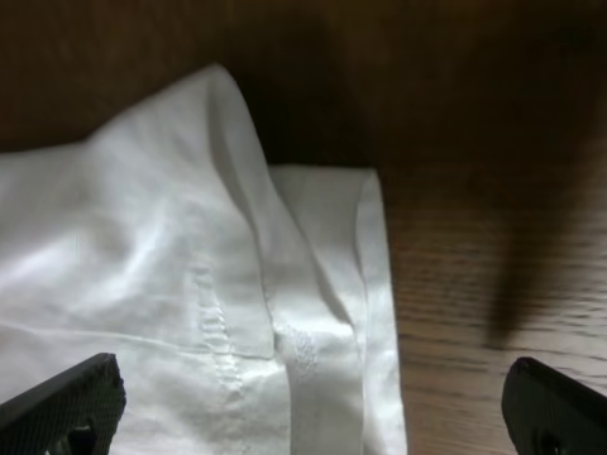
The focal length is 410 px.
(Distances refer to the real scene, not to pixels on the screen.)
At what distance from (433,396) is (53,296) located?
13.8cm

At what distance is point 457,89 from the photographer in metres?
0.081

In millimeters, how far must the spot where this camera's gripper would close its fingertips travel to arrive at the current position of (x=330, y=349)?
24

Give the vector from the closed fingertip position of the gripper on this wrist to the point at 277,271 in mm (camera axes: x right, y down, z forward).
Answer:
(-9, -22, 19)

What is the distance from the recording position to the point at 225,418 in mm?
148

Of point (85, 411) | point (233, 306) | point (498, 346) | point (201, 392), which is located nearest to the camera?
point (85, 411)

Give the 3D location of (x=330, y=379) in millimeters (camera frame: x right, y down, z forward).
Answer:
(8, 46, 123)

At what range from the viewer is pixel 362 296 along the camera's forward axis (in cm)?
10.9

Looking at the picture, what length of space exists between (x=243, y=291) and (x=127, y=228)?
42 mm

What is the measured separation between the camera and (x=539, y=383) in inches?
3.18

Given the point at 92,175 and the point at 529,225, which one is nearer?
the point at 529,225

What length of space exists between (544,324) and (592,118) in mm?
49

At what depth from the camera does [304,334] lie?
119mm

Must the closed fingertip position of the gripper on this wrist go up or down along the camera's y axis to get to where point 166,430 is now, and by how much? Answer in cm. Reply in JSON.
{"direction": "down", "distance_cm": 4.7}

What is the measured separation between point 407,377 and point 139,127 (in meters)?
0.102

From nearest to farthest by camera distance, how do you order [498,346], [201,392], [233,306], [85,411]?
[85,411] < [498,346] < [233,306] < [201,392]

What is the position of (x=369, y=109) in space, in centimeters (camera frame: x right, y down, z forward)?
(1.5, -2.6, 8.9)

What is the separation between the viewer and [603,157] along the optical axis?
7.7cm

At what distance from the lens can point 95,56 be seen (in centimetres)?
10.9

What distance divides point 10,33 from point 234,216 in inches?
3.23

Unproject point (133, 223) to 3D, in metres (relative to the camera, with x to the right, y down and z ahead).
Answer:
(-0.052, -0.001, 0.126)

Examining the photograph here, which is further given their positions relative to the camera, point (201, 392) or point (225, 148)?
point (201, 392)

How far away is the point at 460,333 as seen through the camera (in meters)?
0.106

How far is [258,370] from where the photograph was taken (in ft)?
0.427

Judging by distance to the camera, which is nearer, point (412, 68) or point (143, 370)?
point (412, 68)

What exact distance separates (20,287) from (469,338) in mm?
161

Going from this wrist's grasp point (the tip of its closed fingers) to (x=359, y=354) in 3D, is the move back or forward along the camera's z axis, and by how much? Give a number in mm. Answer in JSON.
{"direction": "forward", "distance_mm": 22}
